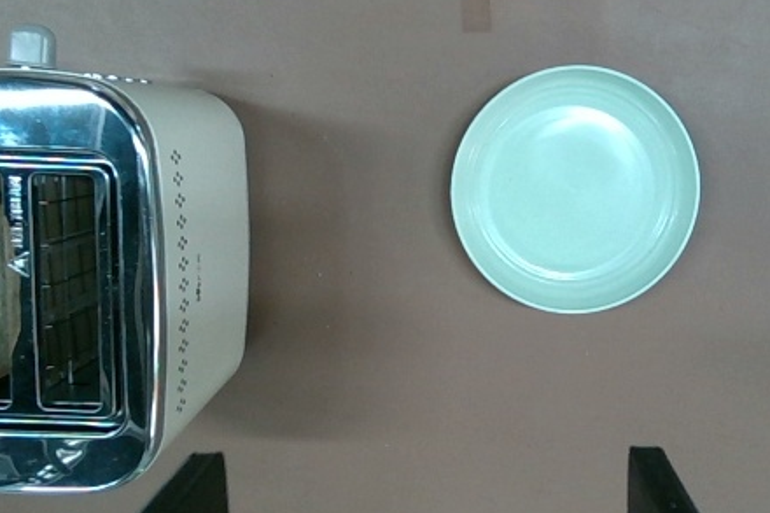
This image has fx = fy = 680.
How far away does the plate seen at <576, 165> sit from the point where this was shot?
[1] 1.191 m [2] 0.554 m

2

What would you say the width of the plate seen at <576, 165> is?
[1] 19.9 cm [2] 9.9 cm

1

